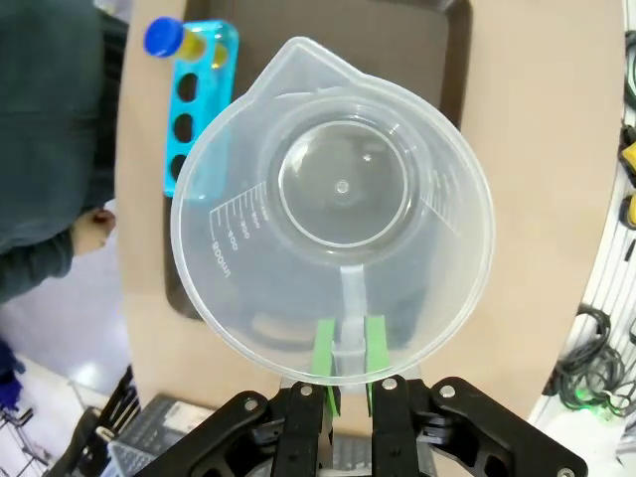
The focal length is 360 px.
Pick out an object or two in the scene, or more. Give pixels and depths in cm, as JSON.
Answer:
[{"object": "blue rack", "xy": [193, 108], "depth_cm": 29.7}]

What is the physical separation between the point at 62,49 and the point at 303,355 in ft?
1.337

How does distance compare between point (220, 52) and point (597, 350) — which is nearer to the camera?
point (220, 52)

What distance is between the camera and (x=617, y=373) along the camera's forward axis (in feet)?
1.618

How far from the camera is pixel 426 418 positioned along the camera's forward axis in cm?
9.5

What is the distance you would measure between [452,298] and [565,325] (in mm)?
398

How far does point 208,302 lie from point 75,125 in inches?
14.95

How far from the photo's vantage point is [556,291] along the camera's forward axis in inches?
14.64

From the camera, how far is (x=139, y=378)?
0.481 m

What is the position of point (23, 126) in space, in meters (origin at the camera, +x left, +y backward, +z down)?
(0.311, -0.271, -0.123)

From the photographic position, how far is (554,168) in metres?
0.332

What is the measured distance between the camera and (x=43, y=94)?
0.918ft

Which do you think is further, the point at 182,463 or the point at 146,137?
the point at 146,137

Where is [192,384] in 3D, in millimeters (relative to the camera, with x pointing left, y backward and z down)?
(183, -468, 200)

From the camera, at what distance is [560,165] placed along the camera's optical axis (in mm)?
330

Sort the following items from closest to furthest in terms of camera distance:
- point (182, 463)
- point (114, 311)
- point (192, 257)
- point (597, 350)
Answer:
point (182, 463) → point (192, 257) → point (597, 350) → point (114, 311)

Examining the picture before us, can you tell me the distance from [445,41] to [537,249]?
0.814ft

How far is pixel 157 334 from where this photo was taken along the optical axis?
0.449m
